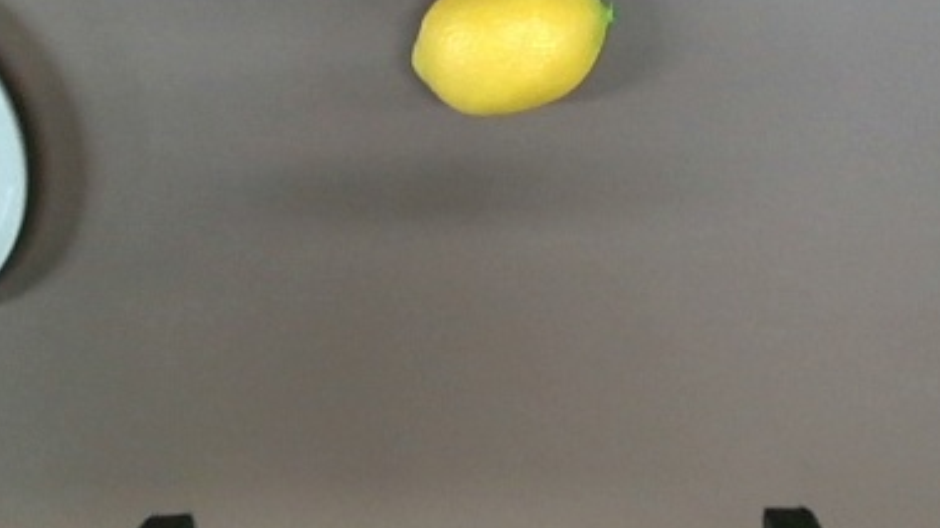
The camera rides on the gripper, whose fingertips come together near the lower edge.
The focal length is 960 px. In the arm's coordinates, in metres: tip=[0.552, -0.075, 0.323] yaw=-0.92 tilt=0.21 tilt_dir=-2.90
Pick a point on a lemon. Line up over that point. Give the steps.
Lemon: pixel (509, 40)
Where the gripper would land: (570, 97)
Offset right in the image ≈ -0.024 m
Offset up in the image ≈ 0.038 m
Image right, in the arm's axes = (cos(yaw), sin(yaw)) = (cos(-0.92), sin(-0.92)) = (0.606, -0.796)
Image up, in the arm's axes = (-sin(yaw), cos(yaw)) = (0.796, 0.606)
Move = offset right · image right + offset up · image up = -0.024 · (0.606, -0.796) + 0.038 · (0.796, 0.606) = (0.016, 0.042) m
New position = tip + move = (0.552, -0.075) + (0.016, 0.042) = (0.568, -0.033) m
Distance to move = √(0.016² + 0.042²) = 0.045 m
Lined up before the move (within 0.02 m)? 0.045 ≥ 0.02, so no
